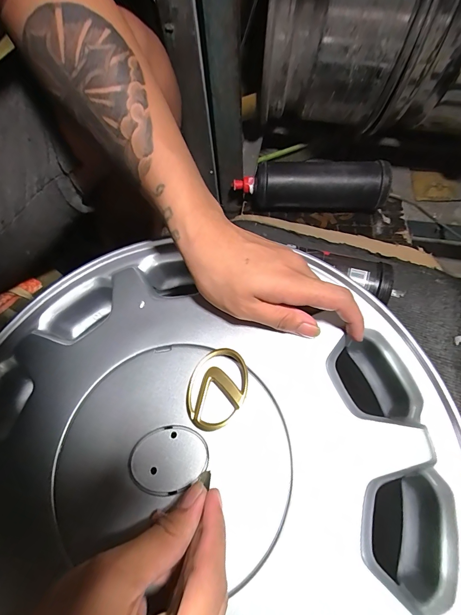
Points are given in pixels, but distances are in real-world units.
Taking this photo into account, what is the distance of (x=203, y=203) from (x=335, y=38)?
0.494m

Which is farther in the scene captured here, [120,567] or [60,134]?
[60,134]

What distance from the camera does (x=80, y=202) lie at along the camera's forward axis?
0.388 metres

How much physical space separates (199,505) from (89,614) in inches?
2.60

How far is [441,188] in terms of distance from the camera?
2.729 feet

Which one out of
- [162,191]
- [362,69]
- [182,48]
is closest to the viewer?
[162,191]

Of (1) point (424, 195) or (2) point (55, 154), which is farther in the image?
(1) point (424, 195)

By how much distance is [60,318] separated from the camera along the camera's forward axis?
1.085 ft

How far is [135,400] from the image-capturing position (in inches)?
10.01

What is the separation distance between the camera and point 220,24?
1.235 feet

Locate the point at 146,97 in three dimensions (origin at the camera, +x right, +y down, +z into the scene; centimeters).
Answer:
(-6.4, -16.2, 24.2)

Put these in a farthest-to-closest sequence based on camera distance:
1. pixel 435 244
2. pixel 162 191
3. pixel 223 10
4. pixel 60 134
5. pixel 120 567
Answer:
pixel 435 244, pixel 223 10, pixel 60 134, pixel 162 191, pixel 120 567

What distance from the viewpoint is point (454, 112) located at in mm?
600

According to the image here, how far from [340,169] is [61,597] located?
614 millimetres

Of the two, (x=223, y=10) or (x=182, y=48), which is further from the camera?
(x=182, y=48)

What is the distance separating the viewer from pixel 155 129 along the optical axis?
0.802ft

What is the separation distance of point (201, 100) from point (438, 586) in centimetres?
58.2

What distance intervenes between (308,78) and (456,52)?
0.758ft

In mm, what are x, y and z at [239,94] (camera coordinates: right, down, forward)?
(12, -304, 451)

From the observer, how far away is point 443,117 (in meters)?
0.599

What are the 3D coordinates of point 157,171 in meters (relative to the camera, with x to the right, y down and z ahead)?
(-0.057, -0.106, 0.245)

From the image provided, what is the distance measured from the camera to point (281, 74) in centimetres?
57.4

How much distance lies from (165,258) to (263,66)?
0.449m
